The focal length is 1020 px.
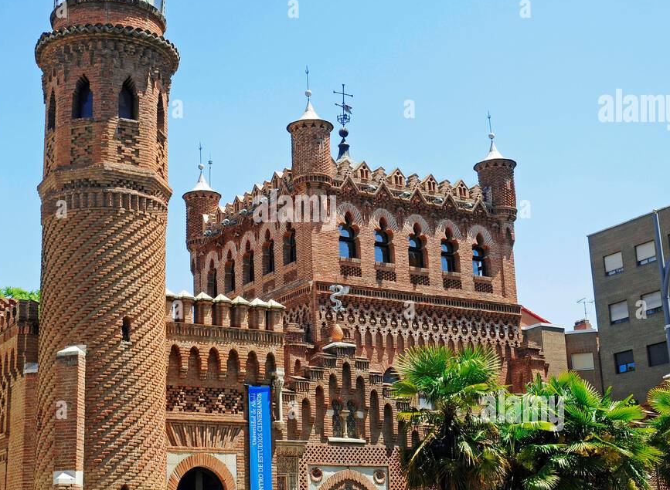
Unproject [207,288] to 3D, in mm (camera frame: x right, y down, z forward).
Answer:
(-5616, 1941, 44903)

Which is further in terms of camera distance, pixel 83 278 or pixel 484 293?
pixel 484 293

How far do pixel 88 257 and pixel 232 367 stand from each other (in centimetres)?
602

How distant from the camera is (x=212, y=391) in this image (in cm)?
2924

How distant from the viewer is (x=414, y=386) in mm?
26942

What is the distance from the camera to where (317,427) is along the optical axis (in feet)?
103

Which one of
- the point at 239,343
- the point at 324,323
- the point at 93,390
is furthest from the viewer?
the point at 324,323

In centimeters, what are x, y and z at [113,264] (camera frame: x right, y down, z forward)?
(-571, 50, 2617)

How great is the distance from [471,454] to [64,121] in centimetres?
1378

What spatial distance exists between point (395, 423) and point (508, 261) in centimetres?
1191

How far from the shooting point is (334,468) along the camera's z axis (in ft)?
103

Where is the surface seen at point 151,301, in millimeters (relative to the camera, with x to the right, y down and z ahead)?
(-4858, 1491, 26873)

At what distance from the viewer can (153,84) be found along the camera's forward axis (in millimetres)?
28391

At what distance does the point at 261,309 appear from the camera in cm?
3093

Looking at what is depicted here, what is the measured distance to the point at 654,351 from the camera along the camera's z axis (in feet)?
178

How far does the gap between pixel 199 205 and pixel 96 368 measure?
21259mm

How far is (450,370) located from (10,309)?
12.6 metres

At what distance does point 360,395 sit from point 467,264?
420 inches

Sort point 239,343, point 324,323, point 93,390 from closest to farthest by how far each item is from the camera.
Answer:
point 93,390, point 239,343, point 324,323

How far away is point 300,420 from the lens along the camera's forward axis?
102ft

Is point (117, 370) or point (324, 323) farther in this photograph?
point (324, 323)

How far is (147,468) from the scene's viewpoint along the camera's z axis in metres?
25.6

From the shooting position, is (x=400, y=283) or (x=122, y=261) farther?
(x=400, y=283)
